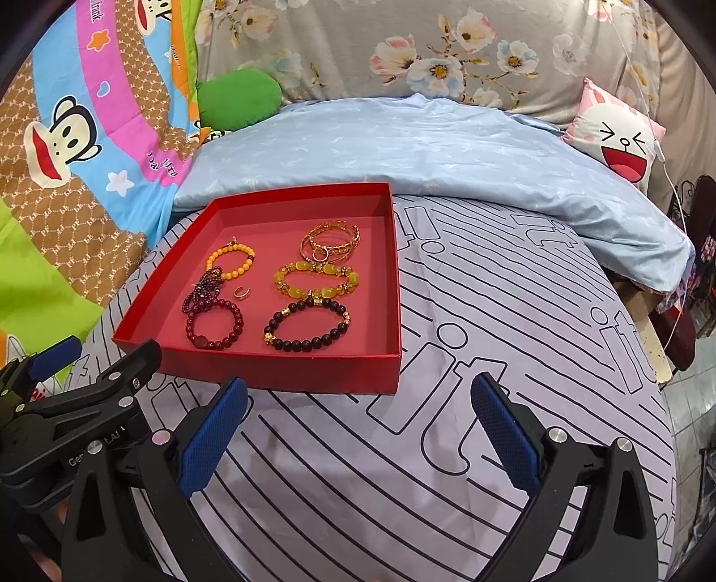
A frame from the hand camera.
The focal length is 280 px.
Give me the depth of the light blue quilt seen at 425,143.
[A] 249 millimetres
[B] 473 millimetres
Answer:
B
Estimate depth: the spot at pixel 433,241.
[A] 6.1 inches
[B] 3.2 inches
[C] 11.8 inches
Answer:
C
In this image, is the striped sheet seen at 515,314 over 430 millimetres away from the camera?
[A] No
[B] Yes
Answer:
A
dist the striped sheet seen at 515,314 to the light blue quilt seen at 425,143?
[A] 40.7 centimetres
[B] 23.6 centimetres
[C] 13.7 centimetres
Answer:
A
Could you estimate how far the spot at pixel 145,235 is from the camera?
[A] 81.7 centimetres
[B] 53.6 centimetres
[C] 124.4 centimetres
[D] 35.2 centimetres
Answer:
D
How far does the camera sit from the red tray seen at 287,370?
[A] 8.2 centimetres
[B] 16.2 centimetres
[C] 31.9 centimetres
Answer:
B
